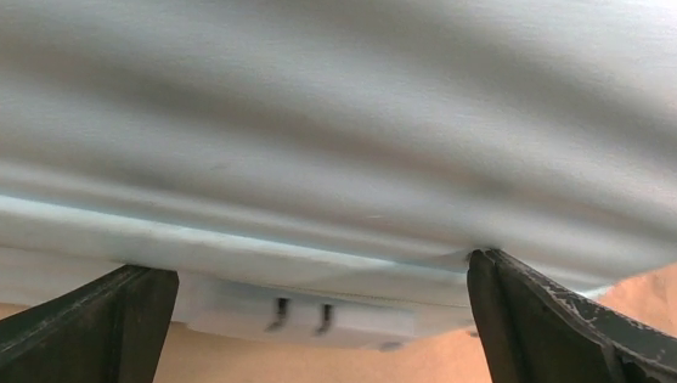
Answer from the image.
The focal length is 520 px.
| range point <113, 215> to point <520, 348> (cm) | 9.5 |
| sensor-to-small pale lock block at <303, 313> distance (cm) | 16.5 |
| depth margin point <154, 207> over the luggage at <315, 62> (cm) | 3.3 |
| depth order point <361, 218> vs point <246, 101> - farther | point <361, 218> |
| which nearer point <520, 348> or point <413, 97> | point <413, 97> |
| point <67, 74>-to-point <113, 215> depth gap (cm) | 3.6 |
